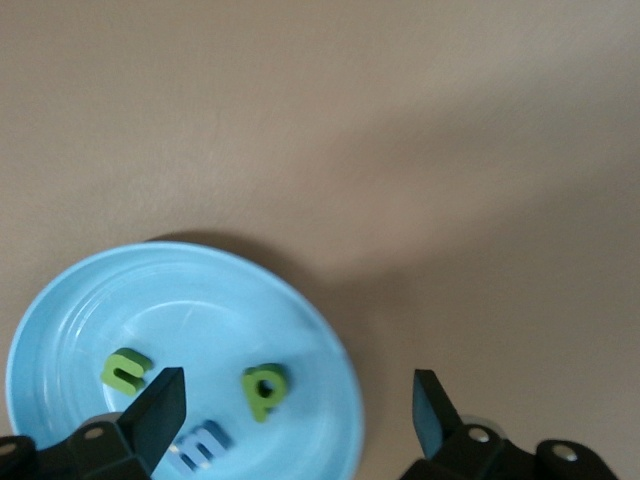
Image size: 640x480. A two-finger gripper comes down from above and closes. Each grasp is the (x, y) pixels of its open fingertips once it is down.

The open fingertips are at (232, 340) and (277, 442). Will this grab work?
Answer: Yes

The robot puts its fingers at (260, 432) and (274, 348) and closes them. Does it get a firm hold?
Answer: Yes

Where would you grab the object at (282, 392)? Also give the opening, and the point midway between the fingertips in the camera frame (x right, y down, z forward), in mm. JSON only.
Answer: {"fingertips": [[233, 399], [307, 379]], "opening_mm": 47, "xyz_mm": [-31, 85, 226]}

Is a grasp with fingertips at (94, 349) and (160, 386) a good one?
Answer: Yes

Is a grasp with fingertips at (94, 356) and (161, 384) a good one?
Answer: Yes

